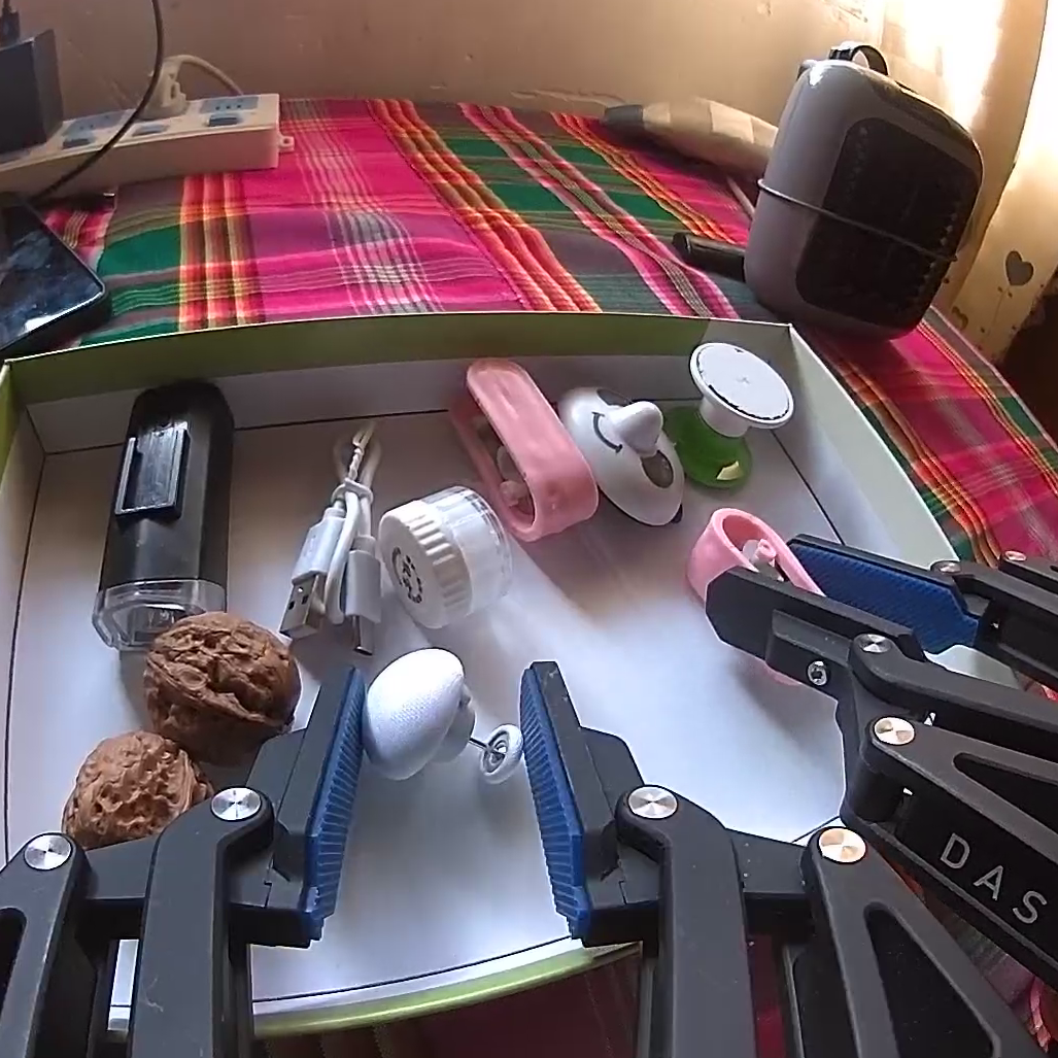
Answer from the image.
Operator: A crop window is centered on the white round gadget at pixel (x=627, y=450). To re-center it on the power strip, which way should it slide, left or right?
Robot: Left.
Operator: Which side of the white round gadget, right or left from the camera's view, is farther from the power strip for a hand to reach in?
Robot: Right.
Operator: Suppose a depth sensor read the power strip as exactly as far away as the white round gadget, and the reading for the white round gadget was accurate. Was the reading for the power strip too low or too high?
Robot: Too low.
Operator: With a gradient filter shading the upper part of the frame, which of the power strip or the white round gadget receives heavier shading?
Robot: The power strip.
